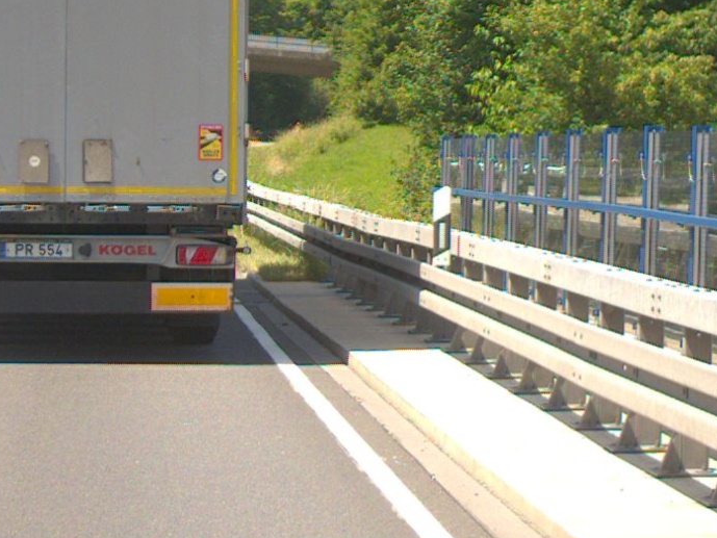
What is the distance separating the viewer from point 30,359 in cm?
2496

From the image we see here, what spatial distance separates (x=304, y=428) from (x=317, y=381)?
3583 millimetres

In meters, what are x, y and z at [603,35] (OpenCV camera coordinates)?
(3.49, -3.32, 51.26)

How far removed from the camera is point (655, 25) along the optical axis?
53.0 metres

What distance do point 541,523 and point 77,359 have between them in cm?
1066

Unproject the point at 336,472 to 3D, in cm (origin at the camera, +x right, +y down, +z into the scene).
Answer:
(-10, 95, 1676)

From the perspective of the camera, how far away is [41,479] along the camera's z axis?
16381mm

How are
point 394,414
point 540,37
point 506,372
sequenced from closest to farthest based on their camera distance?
point 394,414, point 506,372, point 540,37

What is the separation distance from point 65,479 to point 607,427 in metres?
3.31

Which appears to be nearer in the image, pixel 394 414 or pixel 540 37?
pixel 394 414

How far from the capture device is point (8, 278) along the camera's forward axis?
2444 cm

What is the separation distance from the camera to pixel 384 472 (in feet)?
55.1

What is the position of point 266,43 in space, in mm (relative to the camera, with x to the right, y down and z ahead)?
(-621, -1531, 24273)

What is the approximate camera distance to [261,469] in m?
17.0

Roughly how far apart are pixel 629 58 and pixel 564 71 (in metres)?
0.94

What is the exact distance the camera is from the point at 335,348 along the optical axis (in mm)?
26599

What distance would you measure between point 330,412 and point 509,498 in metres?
4.91

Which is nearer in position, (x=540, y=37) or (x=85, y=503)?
(x=85, y=503)

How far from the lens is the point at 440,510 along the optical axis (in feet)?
49.9

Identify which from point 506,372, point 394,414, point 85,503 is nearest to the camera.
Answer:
point 85,503

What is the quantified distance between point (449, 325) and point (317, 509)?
1265cm

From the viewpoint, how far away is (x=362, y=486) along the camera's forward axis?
53.4 feet
